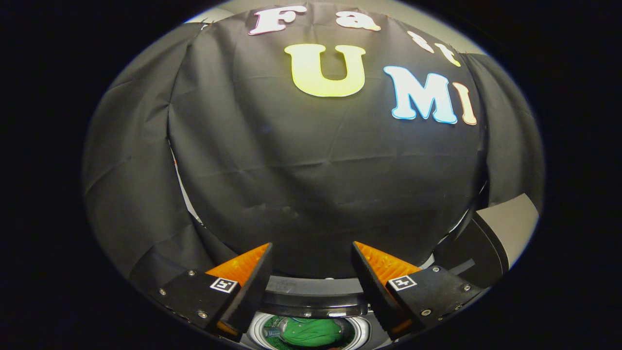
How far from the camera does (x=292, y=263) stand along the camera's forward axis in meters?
0.654

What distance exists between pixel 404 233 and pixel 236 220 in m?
0.783

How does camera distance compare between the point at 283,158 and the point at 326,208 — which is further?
the point at 326,208

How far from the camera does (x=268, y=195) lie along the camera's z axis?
1.818 feet

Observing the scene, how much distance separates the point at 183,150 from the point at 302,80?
19.94 inches

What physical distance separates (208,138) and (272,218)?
0.408 metres

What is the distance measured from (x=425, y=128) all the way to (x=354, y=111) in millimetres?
344

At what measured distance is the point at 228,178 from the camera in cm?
49.5

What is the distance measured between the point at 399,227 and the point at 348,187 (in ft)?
1.213

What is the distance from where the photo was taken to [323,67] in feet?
1.488

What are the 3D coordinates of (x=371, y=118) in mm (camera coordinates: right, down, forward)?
(212, -274, 535)

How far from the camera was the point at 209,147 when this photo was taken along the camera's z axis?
44.2 centimetres

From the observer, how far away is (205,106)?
388mm

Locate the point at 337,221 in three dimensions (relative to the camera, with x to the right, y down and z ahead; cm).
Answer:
(9.1, 18.8, 62.1)

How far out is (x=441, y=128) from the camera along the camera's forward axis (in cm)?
53.9

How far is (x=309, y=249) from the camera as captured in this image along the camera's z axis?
25.08 inches

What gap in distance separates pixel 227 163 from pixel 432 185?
0.889 metres

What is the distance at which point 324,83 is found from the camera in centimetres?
47.7

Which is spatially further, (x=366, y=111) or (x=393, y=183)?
(x=393, y=183)

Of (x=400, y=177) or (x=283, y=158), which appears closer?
(x=283, y=158)

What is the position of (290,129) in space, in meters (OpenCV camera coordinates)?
(-0.083, -0.199, 0.504)
